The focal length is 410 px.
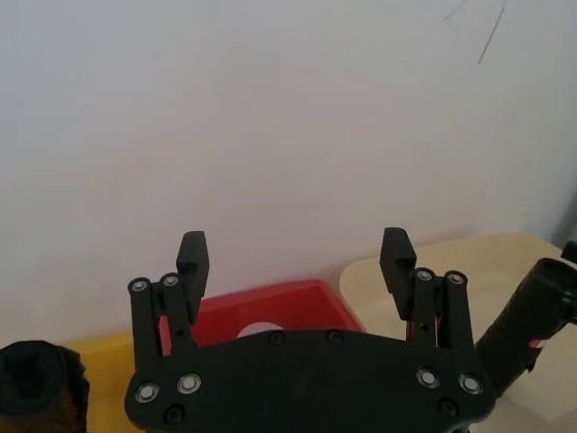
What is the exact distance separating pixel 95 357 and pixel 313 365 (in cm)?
31.1

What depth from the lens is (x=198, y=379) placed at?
3.99 inches

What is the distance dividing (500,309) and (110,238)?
0.54 m

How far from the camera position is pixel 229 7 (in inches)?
11.10

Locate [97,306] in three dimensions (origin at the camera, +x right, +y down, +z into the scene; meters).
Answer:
(-0.156, 0.073, 0.330)

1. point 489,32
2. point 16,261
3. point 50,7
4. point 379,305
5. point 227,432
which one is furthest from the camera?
point 379,305

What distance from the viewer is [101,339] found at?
35.0 cm

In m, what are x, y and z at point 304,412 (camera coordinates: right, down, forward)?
(0.004, 0.044, 0.093)

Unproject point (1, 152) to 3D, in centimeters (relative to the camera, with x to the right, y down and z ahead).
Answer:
(-17.6, -3.9, 24.4)

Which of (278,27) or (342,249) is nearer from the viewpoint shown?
(278,27)

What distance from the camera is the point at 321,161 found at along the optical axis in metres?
0.40

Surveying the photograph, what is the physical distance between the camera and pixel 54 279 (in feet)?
0.98

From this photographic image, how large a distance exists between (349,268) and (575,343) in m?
0.34

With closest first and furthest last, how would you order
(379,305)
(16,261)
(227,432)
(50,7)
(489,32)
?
(227,432) → (50,7) → (16,261) → (489,32) → (379,305)

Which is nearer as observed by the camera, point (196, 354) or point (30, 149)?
point (196, 354)

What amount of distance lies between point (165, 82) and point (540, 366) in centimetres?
54.7

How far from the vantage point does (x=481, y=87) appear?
0.49 metres

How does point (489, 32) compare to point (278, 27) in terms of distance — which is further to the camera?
point (489, 32)

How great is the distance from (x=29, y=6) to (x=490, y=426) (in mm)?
529

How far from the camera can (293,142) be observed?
0.37 m

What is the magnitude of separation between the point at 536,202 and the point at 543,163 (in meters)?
0.10

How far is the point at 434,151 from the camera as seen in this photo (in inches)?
19.76

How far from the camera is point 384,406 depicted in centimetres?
9.4
